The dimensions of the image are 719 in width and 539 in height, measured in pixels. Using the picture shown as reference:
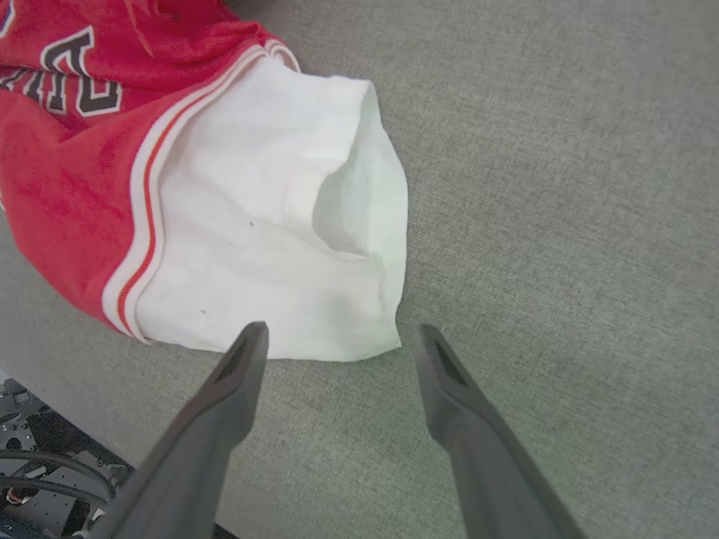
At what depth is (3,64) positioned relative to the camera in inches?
6.96

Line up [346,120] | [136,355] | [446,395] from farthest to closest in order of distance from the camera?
[136,355] > [346,120] > [446,395]

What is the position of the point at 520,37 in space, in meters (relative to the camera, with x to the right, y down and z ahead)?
(0.071, -0.103, 0.164)

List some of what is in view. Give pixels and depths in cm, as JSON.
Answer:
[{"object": "garment", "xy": [59, 180], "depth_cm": 15.9}]

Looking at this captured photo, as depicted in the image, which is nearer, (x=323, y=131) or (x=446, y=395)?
(x=446, y=395)

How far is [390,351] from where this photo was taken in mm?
157

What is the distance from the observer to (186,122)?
0.150 meters

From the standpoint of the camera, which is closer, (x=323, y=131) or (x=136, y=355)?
(x=323, y=131)

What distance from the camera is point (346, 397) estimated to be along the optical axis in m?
0.159

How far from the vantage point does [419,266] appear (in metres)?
0.157

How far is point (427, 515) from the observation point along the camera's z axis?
0.154 meters

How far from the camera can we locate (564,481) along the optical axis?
14.6cm

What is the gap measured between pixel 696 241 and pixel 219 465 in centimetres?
18.1

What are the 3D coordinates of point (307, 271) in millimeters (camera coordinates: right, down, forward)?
(-22, 1, 151)

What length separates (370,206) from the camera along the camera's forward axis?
152 mm

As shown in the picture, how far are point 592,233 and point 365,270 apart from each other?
0.297 ft

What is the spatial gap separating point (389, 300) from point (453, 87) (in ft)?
0.323

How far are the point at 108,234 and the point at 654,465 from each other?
0.798ft
